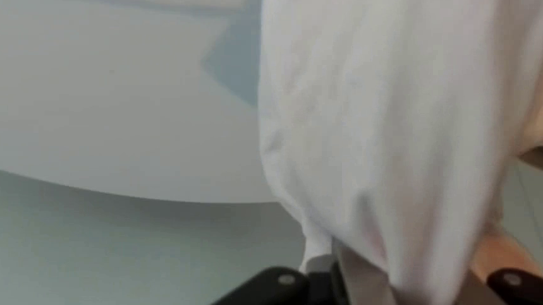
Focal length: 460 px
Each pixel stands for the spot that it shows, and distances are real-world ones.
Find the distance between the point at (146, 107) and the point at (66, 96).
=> 2.7 in.
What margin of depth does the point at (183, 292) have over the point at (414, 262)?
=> 25.2 in.
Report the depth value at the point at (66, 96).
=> 16.8 in.
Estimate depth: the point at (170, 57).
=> 15.3 in.
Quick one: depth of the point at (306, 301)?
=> 4.5 in.
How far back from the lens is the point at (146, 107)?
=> 17.3 in.
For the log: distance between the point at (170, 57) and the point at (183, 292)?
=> 18.7 in.
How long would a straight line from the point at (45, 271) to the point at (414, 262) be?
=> 26.9 in.
